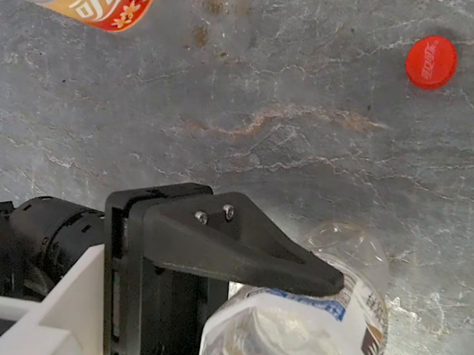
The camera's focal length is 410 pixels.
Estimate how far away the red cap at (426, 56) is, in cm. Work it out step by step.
Physical span ≈ 3.0 cm
Edges: (414, 44), (449, 79)
Span in the image = √((449 - 414)² + (79 - 44)²) = 49 px
Distance = focal length × physical span / span in the image = 410 × 3.0 / 49 = 25.1 cm
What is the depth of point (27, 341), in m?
0.131
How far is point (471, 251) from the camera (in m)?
0.262
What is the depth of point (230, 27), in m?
0.326
